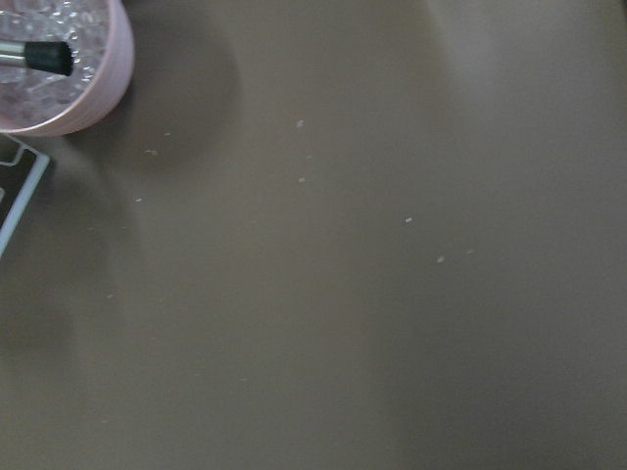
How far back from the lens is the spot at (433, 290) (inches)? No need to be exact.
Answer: 17 in.
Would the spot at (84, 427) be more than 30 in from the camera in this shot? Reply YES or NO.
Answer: NO.
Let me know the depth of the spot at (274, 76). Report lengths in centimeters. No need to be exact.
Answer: 47 cm.
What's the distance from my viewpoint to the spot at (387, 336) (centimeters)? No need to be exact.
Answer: 43 cm.
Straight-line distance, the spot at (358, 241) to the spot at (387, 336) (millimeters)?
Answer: 94 mm.
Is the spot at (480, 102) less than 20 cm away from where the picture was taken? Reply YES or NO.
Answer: NO.
